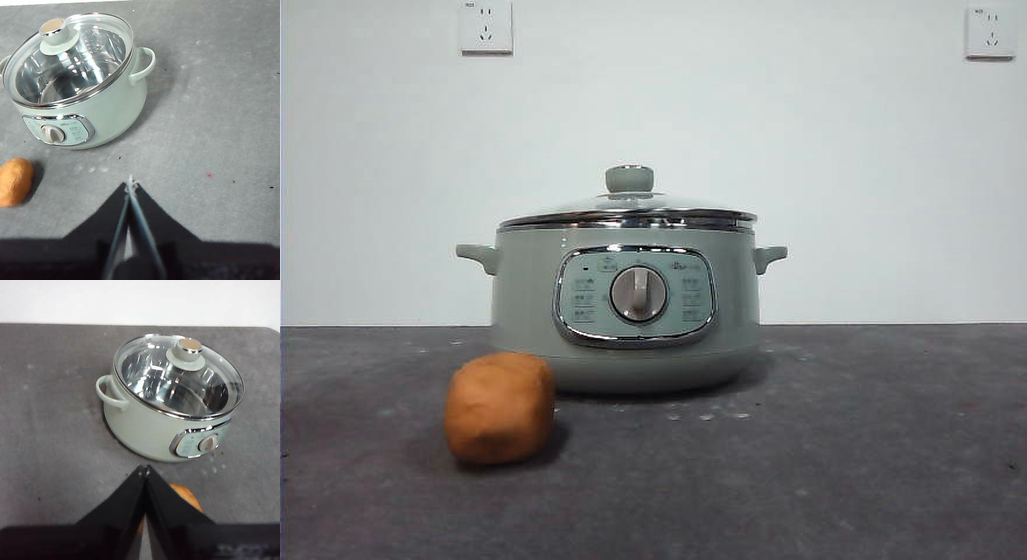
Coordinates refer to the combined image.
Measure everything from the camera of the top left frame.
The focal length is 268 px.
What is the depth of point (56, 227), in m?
0.437
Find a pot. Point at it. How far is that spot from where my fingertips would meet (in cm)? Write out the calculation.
Where the fingertips would meet: pixel (132, 187), depth ≈ 13.4 cm
Pot: pixel (95, 113), depth ≈ 42.1 cm
Forward = object depth − fingertip depth = 42.1 − 13.4 = 28.7 cm
Right of the fingertips ≈ -5.9 cm
Down from the fingertips ≈ -6.1 cm
Total distance = √(forward² + right² + down²) = √(28.7² + (-5.9)² + (-6.1)²) = 29.9 cm
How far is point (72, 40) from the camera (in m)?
0.461
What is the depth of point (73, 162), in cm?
50.4
